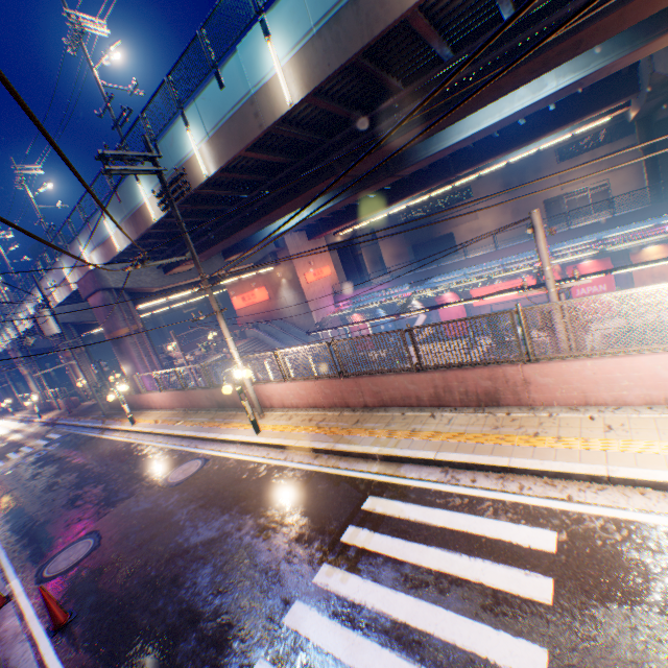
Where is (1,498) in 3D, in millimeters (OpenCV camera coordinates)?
(-14277, 7060, 14344)

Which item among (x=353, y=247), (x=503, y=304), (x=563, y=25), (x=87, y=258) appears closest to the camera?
(x=563, y=25)

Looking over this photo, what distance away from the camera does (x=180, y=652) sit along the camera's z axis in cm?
488

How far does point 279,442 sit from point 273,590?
4675 millimetres

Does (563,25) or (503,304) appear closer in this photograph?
(563,25)

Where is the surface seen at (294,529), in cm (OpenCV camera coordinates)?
(-76, 380, 648)

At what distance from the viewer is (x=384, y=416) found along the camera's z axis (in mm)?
9141

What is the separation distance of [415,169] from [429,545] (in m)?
18.9

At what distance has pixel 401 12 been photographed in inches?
316

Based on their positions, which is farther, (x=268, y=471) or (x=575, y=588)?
(x=268, y=471)

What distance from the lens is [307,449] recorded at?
9.10 metres

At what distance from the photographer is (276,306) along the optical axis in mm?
38344

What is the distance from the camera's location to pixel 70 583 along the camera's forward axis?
7242 mm

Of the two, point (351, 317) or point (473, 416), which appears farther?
point (351, 317)

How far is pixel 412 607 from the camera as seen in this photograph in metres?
4.37

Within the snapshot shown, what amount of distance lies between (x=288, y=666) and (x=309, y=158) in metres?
15.4

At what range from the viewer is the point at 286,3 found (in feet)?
31.0

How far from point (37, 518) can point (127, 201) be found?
14.7 metres

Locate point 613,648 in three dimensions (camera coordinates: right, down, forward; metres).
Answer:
(2.80, 3.15, 3.35)

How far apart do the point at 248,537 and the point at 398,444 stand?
145 inches

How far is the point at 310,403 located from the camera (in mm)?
11414

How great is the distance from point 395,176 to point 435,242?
36.0 meters

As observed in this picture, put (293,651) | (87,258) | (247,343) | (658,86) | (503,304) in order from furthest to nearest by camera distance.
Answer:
(247,343) → (503,304) → (87,258) → (658,86) → (293,651)
